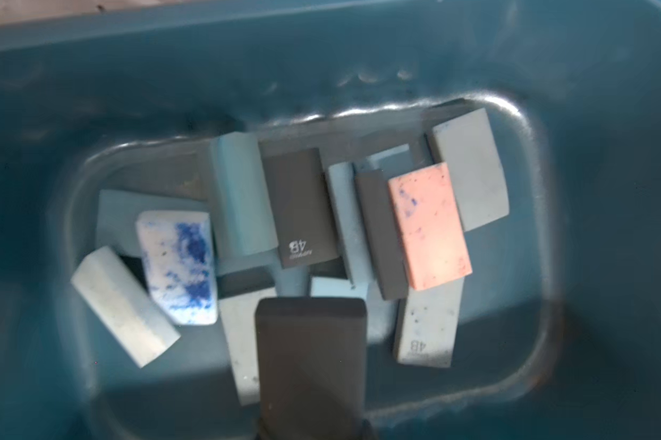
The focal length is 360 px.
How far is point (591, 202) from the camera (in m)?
0.147
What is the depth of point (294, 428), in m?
0.083
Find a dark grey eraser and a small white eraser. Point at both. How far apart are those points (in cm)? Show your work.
Dark grey eraser: at (297, 189), depth: about 14.7 cm
Small white eraser: at (106, 285), depth: about 13.4 cm
Gap in the image plane: about 7.9 cm
Depth gap = 14.7 - 13.4 = 1.3 cm
Total distance = sqrt(gap in the image plane^2 + depth gap^2) = sqrt(7.9^2 + 1.3^2) = 8.0 cm
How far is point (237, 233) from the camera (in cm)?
13.9
